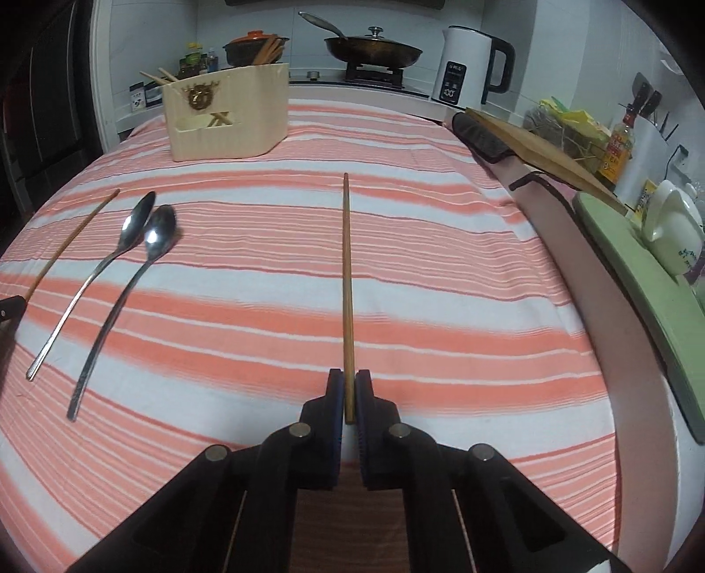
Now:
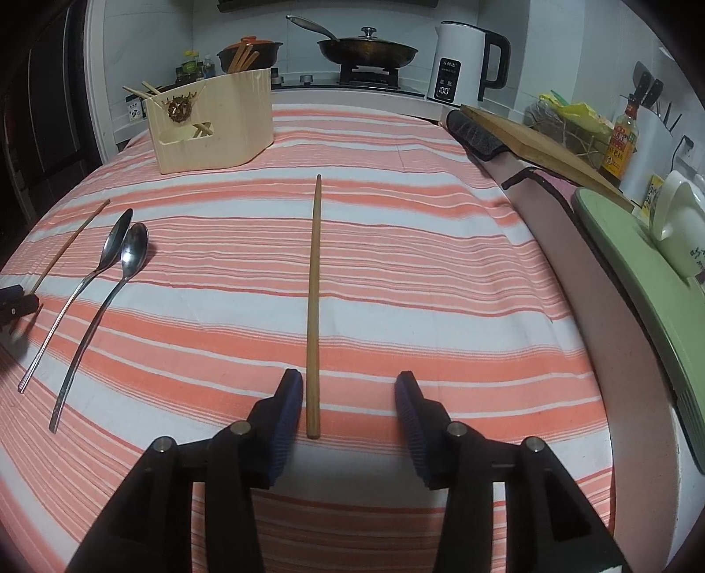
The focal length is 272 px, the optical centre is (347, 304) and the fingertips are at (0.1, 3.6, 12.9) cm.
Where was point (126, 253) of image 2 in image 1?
[150, 234]
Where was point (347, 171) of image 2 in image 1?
[366, 167]
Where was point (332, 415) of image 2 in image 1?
[383, 383]
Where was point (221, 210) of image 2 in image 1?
[248, 197]
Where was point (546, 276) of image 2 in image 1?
[550, 269]
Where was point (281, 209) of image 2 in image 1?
[309, 199]
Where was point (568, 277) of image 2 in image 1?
[569, 270]
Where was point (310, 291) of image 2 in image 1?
[345, 274]
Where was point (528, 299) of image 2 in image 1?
[536, 287]
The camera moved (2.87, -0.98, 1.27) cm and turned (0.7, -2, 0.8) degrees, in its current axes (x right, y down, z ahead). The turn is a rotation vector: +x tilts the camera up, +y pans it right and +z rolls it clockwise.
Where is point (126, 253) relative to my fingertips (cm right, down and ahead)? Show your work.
In image 1: (150, 234)
Lens distortion: too large to triangulate
Depth by eye ≈ 15.9 cm
Right of the camera ≈ -17.6 cm
Down from the camera ≈ -4.1 cm
From the fingertips = (right, down, depth) − fingertips = (-17.6, -4.1, 15.9) − (0.1, 3.6, 12.9) = (-17.7, -7.7, 3.0) cm
Between the fingers? no
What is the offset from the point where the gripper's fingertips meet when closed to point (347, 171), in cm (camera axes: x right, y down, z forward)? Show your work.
In image 1: (366, 167)
Lens distortion: small
With the camera's turn undone = (366, 167) rotated by (-0.7, 2, -0.8) degrees = (374, 170)
Disparity in x = 374 − 347 = 27 px
Pixels from centre = 374 − 347 = 27 px
Depth = (focal length × move right − pixels from centre × move ahead) / disparity = (272 × 2.87 − 27 × 1.27) / 27 = (780.64 − 34.29) / 27 = 746.35 / 27 = 27.6 cm
Right of the camera ≈ 0.0 cm
Down from the camera ≈ -14.7 cm
From the fingertips = (right, down, depth) − fingertips = (0.0, -14.7, 27.6) − (0.1, 3.6, 12.9) = (-0.1, -18.3, 14.7) cm
Between the fingers? no
